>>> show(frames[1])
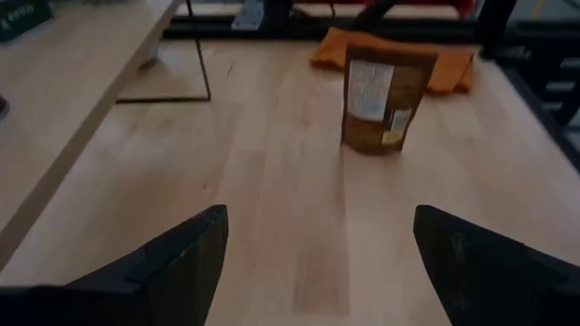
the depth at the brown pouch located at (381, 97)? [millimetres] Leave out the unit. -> 313
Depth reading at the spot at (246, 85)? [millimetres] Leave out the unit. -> 476
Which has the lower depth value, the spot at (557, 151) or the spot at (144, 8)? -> spot at (144, 8)
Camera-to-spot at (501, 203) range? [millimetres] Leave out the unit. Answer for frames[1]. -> 311
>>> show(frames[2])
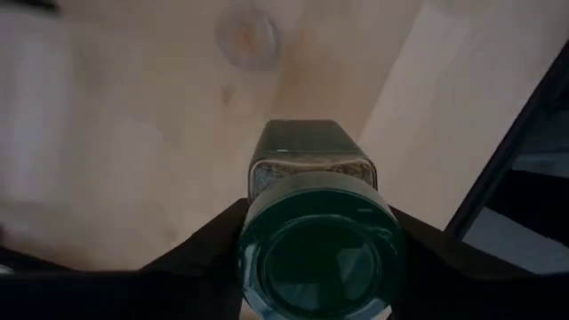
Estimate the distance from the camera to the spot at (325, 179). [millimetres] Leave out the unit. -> 79
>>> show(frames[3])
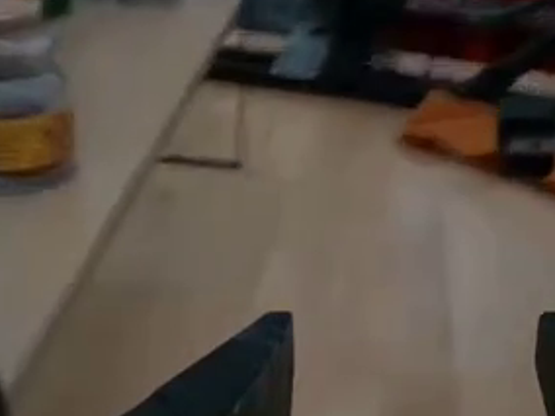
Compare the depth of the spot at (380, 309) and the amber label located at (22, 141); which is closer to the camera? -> amber label located at (22, 141)
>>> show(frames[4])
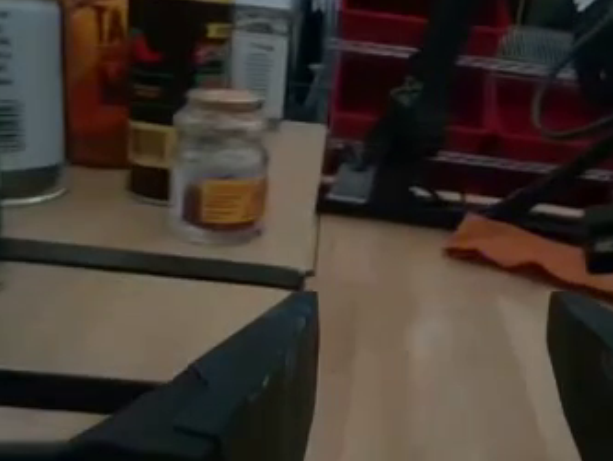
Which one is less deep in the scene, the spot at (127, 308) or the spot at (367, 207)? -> spot at (127, 308)
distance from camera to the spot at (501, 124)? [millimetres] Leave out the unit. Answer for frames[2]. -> 250
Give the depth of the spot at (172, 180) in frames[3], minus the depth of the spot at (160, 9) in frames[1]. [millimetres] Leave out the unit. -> 244
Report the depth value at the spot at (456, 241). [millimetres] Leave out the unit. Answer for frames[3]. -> 488
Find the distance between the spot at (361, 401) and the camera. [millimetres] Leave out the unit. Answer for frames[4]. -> 404
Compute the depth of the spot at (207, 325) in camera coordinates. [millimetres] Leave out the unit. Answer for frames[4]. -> 195
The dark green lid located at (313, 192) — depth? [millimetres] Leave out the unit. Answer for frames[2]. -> 72
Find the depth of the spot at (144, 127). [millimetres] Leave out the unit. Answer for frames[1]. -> 411
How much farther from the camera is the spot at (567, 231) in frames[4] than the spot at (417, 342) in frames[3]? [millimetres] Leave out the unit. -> 335
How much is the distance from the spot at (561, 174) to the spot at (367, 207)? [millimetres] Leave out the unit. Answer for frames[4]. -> 250
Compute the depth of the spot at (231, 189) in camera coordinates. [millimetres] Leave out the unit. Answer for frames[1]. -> 333
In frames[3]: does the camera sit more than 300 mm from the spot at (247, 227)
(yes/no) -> yes
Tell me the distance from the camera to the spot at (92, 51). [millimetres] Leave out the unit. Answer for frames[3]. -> 368
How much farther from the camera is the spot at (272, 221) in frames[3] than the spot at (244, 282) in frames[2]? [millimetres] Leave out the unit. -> 424
